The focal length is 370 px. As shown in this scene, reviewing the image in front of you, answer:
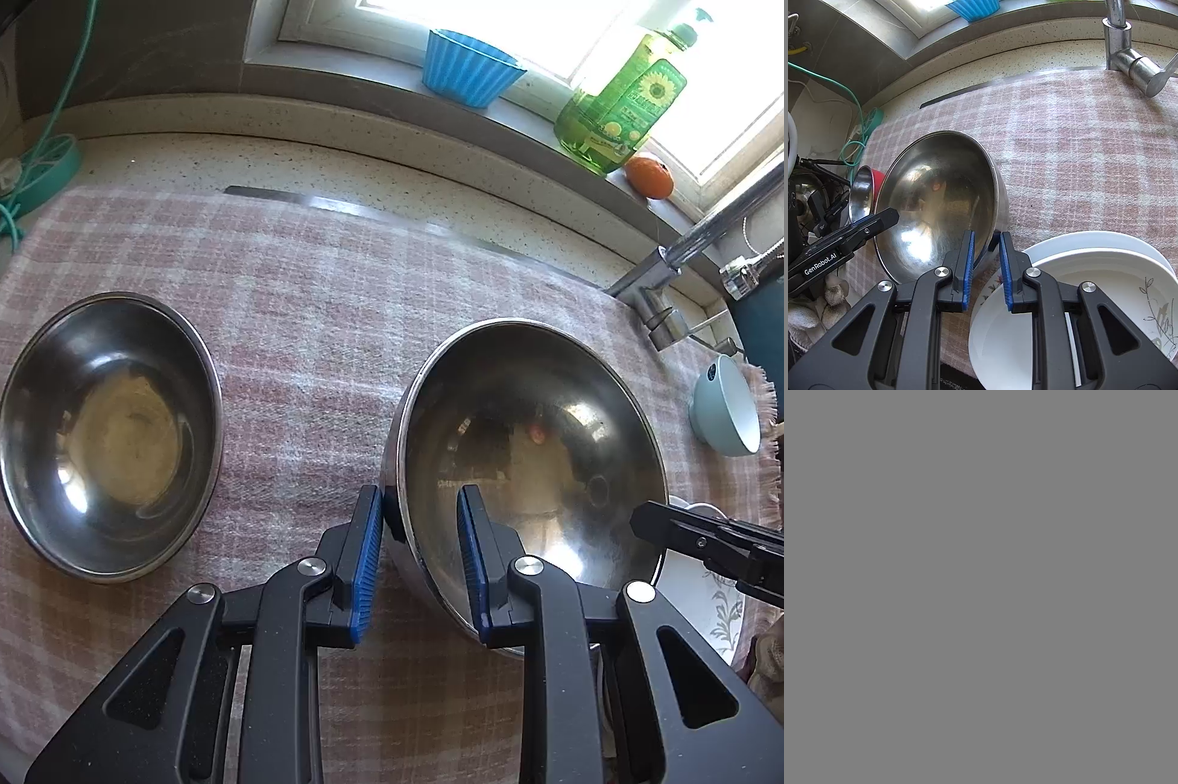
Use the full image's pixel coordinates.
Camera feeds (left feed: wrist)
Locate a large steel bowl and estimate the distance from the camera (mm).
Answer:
(533, 459), 172 mm

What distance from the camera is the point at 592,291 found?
31.0 centimetres

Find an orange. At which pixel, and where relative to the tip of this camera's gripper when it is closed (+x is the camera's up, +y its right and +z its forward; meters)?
(650,177), offset (0.328, 0.322, 0.210)

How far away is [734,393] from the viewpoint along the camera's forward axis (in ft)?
0.93

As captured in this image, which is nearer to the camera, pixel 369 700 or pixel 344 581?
pixel 344 581

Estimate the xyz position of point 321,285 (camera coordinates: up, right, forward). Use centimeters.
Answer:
(6.6, -4.4, 22.0)

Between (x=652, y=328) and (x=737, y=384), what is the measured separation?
140 millimetres

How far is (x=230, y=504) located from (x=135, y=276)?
0.15 meters

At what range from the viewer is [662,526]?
131 mm

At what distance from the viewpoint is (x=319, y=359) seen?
7.94 inches

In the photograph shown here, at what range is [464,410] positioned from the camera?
16.3 centimetres

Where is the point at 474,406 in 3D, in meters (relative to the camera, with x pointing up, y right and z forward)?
(-0.006, 0.037, 0.165)

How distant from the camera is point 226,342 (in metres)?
0.19

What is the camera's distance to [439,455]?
0.16 m

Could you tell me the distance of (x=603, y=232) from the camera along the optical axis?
15.78 inches

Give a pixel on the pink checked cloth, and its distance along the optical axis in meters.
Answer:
[307,314], 0.211 meters

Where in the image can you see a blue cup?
[470, 66]

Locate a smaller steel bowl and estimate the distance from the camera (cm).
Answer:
(108,435), 13.8 cm

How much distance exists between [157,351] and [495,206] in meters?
0.37

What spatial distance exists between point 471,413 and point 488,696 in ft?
0.55

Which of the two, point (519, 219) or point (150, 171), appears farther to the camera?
point (519, 219)

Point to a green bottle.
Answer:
(627, 103)

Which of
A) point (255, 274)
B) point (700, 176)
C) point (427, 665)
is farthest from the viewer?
point (700, 176)
